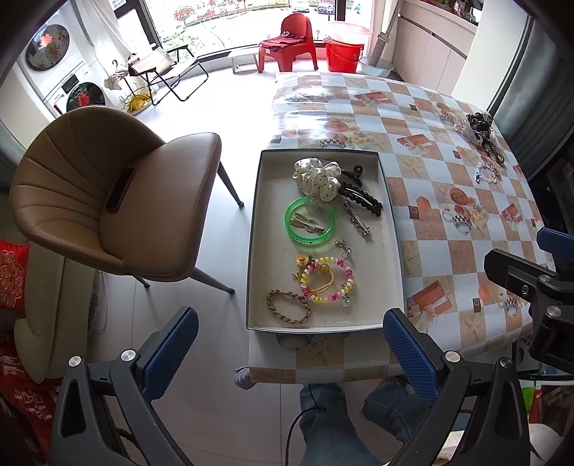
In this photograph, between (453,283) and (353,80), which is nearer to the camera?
(453,283)

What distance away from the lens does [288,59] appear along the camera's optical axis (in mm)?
1243

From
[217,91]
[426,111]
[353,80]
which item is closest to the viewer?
[426,111]

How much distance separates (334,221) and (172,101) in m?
2.03

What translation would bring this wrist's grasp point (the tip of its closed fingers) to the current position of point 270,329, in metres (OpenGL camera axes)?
(-0.025, -0.078, -0.150)

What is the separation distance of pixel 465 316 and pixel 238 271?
2.715ft

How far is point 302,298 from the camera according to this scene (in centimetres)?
29.5

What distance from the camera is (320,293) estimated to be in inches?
11.83

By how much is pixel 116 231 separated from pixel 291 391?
0.84m

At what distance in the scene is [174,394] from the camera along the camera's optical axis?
0.73 meters

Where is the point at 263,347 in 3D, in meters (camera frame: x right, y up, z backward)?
(-0.036, -0.142, -0.281)

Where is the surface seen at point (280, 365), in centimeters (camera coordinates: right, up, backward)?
(-1.3, -16.6, -27.1)

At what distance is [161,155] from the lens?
599 mm

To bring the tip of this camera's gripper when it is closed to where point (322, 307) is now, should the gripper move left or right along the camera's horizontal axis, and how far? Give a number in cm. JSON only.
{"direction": "right", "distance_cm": 4.6}

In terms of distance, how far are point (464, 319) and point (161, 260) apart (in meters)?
0.64

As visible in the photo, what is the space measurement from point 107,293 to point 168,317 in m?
0.48

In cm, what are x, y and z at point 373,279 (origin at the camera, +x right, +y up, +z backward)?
(12.3, -5.0, -30.5)

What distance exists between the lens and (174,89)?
1568 millimetres

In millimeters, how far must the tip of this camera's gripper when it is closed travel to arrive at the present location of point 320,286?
181

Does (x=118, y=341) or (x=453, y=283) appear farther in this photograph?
(x=118, y=341)

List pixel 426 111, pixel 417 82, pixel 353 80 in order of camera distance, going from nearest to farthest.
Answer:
pixel 426 111 → pixel 353 80 → pixel 417 82

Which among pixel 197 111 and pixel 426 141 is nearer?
pixel 426 141

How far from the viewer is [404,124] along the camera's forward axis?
42.3 cm

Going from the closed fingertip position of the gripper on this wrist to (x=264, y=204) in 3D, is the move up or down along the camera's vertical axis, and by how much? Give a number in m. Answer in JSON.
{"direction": "up", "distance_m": 0.101}

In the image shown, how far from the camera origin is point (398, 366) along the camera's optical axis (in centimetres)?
25.5

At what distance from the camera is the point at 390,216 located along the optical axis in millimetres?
317

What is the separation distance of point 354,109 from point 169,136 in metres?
1.41
